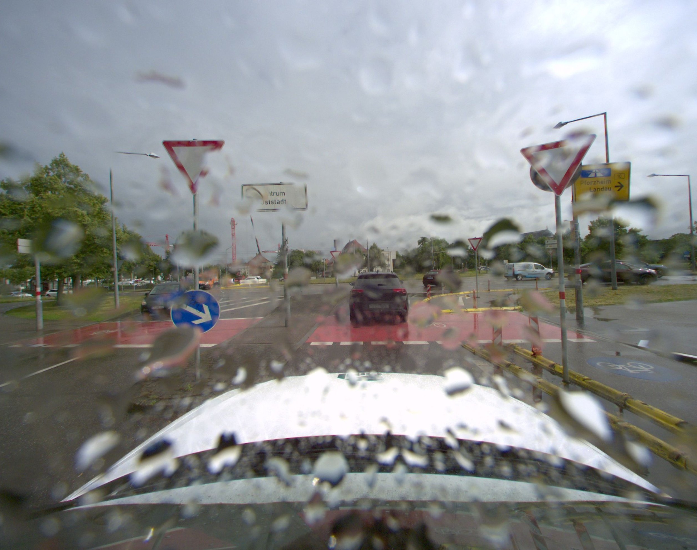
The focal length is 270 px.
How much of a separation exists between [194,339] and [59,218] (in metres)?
23.7

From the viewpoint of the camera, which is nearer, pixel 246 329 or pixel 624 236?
pixel 246 329

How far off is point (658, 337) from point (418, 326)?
16.0ft

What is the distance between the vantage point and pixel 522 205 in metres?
4.15

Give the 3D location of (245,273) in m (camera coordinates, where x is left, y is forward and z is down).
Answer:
(1.47, 3.90, -0.03)

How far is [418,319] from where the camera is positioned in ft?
25.1

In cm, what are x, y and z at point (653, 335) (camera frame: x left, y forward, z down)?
(-641, 554, 126)

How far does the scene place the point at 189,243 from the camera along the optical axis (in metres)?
76.0

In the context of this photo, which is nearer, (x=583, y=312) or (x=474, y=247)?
(x=583, y=312)

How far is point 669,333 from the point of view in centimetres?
566

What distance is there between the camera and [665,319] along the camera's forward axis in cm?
677

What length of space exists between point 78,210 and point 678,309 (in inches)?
1169

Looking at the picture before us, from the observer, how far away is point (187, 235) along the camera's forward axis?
76.1m

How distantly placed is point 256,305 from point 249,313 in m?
0.15

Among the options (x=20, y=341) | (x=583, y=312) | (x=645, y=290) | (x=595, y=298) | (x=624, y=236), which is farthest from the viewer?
(x=624, y=236)

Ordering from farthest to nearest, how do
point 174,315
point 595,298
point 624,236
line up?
1. point 624,236
2. point 595,298
3. point 174,315

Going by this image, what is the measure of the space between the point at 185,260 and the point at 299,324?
77.6m

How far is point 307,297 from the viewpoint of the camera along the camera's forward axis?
16.2 m

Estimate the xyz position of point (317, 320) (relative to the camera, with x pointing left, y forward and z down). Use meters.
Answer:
(0.98, 8.65, 1.44)

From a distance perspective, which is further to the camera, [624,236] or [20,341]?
[624,236]

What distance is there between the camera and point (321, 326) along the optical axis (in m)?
7.87

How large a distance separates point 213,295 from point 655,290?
19.7 meters

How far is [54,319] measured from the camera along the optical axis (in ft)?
46.4
